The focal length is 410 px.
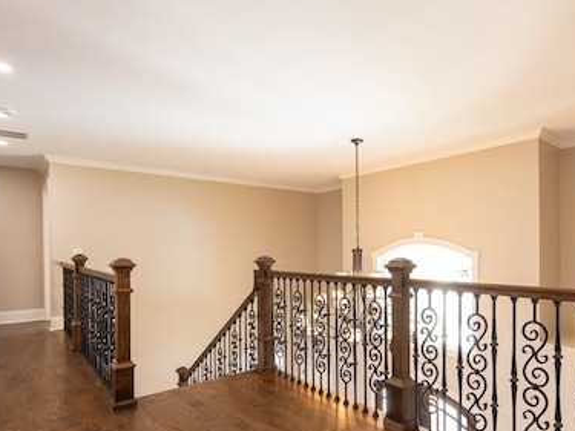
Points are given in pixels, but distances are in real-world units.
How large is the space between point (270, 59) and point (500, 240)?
3.45 metres

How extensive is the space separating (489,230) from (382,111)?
212cm

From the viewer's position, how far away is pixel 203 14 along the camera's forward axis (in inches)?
106

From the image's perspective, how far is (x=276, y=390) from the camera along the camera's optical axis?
3.45 m

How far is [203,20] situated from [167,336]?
5615 millimetres

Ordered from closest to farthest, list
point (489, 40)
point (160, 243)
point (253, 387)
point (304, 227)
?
point (489, 40)
point (253, 387)
point (160, 243)
point (304, 227)

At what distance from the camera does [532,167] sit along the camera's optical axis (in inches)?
176

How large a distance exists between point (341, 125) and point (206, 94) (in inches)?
58.8

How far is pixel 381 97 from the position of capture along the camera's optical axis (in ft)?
12.4

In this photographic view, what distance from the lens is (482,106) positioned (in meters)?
3.87

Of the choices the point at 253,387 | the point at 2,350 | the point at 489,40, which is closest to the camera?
the point at 489,40

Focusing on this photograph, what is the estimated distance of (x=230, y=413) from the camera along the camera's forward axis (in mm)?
2983

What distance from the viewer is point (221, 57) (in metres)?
3.22

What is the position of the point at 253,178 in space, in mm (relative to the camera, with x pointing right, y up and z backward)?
(-565, 664, -8050)

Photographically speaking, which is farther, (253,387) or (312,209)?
(312,209)

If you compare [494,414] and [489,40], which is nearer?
[494,414]

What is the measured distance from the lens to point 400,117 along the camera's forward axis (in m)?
4.31

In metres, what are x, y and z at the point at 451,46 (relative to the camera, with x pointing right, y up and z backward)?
(1.17, 1.18, -2.84)

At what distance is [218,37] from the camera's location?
9.67 ft

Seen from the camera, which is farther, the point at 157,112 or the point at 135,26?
the point at 157,112

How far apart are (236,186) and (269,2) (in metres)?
5.80

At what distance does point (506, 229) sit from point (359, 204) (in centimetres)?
268

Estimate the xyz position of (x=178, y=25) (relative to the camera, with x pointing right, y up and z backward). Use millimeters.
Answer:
(-649, 1182, -2841)
